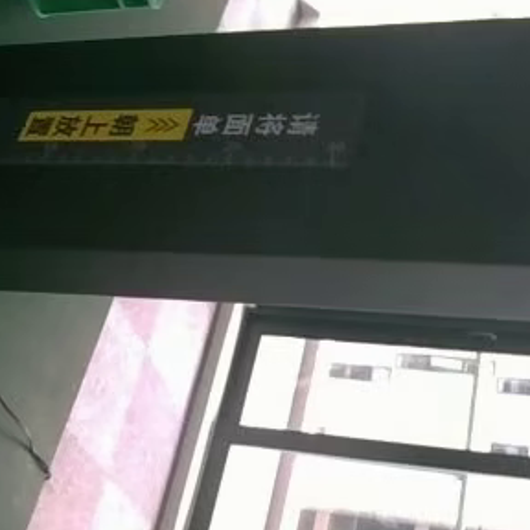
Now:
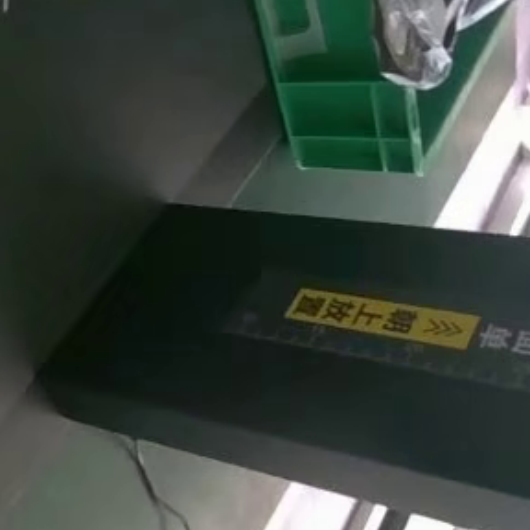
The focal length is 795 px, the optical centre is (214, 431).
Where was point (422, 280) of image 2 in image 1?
[136, 85]
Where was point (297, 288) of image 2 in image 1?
[26, 112]
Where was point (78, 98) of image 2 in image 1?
out of view
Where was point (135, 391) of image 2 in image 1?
out of view
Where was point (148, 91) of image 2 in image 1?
out of view
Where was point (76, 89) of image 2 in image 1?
out of view
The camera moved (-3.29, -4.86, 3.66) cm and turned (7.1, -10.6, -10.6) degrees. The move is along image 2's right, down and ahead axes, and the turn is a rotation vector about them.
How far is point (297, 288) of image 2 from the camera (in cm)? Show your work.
Match in image 1: (26, 112)
Lens distortion: small
Corrected for the turn = (26, 112) rotated by (-7.1, 10.6, 10.6) degrees = (229, 212)
Shift in y = 212 - 288 = -76 px
Pixels from centre = 212 - 431 = -219 px
Depth = (focal length × move down - pixels from centre × move ahead) / shift = (795 × (-4.86) - (-219) × 3.66) / (-76) = (-3863.7 - (-801.54)) / (-76) = -3062.16 / (-76) = 40.3 cm
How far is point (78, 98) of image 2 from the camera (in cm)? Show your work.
Match in image 1: out of view, so can't triangulate
Depth by eye ≈ 40.9 cm
